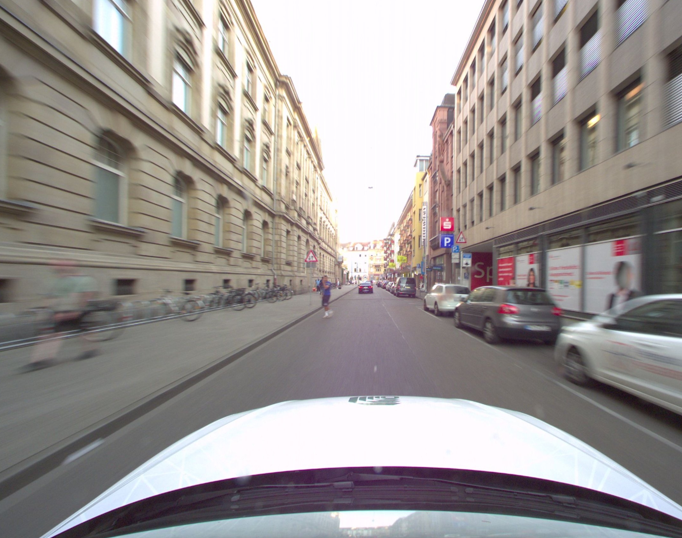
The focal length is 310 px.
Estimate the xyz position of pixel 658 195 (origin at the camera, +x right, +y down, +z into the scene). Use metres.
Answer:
(8.48, -1.94, 7.51)

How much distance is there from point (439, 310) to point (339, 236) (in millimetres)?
64179

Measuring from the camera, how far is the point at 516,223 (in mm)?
15378

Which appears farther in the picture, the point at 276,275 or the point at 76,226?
the point at 276,275

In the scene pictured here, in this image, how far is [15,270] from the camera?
23.2 ft

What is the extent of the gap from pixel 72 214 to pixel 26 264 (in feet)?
6.03

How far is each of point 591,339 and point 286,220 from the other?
24.5 meters

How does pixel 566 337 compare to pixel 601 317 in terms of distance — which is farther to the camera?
pixel 566 337

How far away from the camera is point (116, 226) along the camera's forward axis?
983 centimetres

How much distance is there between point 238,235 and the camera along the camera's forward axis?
1873 centimetres

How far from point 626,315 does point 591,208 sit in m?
8.50

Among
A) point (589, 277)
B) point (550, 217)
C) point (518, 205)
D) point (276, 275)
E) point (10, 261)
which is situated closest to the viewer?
point (10, 261)

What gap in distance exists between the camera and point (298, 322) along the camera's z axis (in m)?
11.6

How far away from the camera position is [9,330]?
626cm

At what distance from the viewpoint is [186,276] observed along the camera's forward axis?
13.0 m

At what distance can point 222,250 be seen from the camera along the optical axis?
654 inches

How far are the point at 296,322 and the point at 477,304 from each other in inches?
251

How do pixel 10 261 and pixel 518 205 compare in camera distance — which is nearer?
pixel 10 261

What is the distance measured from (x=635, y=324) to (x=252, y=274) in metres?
19.0

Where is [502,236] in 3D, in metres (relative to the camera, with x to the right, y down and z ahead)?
(9.40, -1.86, 17.12)

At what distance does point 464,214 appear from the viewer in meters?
24.7

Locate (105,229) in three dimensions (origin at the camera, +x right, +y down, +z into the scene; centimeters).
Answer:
(-667, -110, 958)

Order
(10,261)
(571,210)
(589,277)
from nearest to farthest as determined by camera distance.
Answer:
(10,261)
(589,277)
(571,210)
